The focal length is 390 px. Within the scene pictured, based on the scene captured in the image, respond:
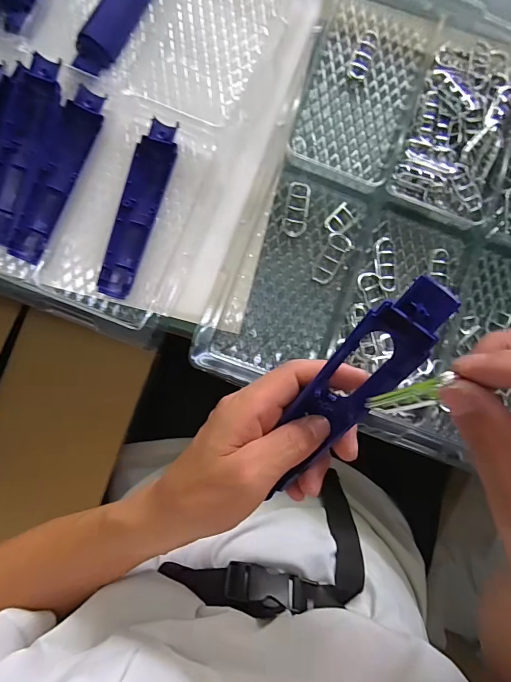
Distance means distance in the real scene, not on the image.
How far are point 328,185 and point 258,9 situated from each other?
19.8cm

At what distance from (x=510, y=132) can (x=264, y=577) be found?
0.474 m

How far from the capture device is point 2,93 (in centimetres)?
34.3

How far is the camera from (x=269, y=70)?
1.231ft

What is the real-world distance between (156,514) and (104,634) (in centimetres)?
11.2

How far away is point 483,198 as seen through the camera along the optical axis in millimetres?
387

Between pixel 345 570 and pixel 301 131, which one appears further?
pixel 301 131

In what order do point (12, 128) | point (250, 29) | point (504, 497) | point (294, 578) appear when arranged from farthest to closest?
point (250, 29), point (12, 128), point (294, 578), point (504, 497)

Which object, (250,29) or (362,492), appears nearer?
(250,29)

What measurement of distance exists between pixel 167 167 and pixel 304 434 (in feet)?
0.887

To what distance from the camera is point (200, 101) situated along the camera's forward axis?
37.5cm

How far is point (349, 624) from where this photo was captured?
0.900 ft

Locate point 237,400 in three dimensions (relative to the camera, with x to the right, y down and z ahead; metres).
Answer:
(-0.011, 0.036, 0.235)

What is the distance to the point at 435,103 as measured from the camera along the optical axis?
15.20 inches

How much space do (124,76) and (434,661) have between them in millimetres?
565

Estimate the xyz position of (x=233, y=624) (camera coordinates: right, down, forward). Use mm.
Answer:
(-15, 195, 265)

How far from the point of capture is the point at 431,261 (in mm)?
381

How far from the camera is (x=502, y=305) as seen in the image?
1.265 feet

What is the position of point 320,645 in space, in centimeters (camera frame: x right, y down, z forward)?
(4.4, 20.6, 26.2)

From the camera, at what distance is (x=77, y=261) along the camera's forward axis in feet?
1.189

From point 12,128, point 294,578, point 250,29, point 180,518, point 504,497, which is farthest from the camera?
point 250,29
